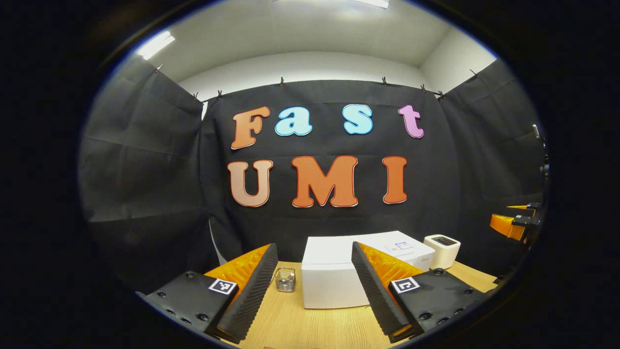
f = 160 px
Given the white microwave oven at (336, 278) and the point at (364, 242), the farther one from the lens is the point at (364, 242).
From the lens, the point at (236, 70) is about 41.1 inches away.
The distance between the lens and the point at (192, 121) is 34.5 inches.
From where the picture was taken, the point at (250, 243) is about 35.2 inches away.
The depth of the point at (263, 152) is 36.0 inches.
